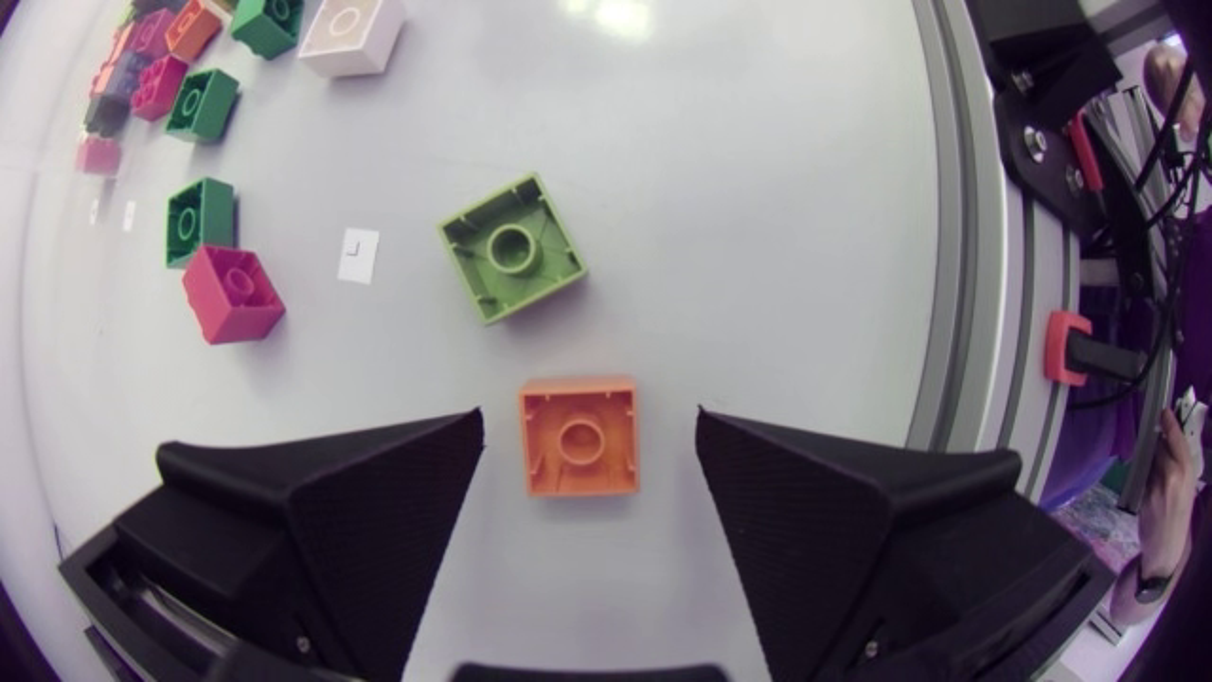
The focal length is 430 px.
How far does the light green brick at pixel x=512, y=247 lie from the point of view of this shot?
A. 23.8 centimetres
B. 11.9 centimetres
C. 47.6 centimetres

B

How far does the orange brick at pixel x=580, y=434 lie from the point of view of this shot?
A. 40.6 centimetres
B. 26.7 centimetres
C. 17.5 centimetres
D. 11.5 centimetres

D

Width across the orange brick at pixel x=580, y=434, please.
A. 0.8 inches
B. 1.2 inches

B

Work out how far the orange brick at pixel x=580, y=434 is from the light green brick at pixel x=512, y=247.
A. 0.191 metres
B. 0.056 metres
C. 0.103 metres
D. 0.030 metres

B

